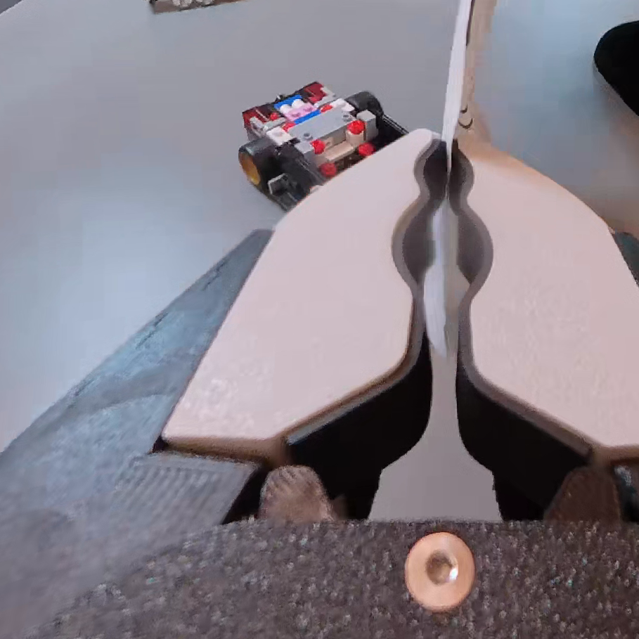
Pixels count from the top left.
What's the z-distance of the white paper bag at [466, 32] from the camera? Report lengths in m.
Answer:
0.116m
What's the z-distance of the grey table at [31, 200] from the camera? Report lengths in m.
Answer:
0.307m
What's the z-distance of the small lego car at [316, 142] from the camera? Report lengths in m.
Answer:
0.276m
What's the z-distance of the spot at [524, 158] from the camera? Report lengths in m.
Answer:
0.296m
